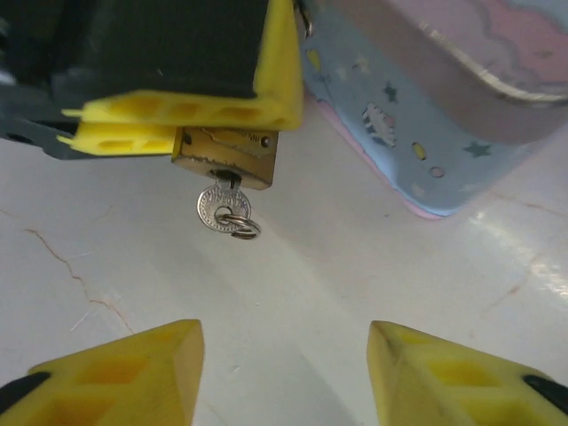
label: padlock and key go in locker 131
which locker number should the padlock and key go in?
locker 131

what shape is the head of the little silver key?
it's round, like a coin.

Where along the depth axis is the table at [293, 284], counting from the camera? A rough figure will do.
132 millimetres.

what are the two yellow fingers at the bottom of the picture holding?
nothing, they're empty

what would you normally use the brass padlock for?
it's used to lock something shut so others can't open it.

